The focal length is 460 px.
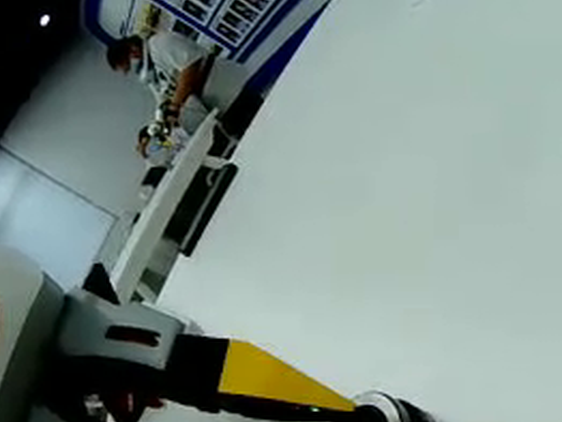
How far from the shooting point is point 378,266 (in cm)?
21.3

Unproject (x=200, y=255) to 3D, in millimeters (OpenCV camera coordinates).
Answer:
(-104, 57, 579)

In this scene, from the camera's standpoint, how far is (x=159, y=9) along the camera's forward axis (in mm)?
3522

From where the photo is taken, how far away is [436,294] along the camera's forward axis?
6.56 inches

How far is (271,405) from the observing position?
13.8 centimetres

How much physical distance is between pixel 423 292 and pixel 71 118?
4.87m

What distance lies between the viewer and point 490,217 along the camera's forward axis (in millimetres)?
163

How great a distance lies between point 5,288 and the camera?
0.459ft

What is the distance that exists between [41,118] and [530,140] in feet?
16.43

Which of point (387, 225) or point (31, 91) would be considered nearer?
point (387, 225)

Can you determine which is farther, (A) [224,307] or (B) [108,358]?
(A) [224,307]

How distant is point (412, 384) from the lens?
0.15 metres

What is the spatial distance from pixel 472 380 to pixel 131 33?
14.998 feet

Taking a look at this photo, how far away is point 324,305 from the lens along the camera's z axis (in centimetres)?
23.8

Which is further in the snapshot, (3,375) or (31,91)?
(31,91)

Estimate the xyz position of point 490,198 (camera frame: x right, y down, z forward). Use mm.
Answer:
(84, -6, 169)

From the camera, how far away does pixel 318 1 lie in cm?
275.3

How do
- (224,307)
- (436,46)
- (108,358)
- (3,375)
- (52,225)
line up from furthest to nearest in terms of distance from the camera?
(52,225)
(224,307)
(436,46)
(108,358)
(3,375)

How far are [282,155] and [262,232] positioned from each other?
0.12 m

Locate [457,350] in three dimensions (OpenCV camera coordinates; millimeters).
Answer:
(60, 47, 141)

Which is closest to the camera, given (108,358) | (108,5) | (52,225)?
(108,358)

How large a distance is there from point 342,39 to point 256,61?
3267 mm

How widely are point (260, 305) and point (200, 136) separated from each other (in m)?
1.94
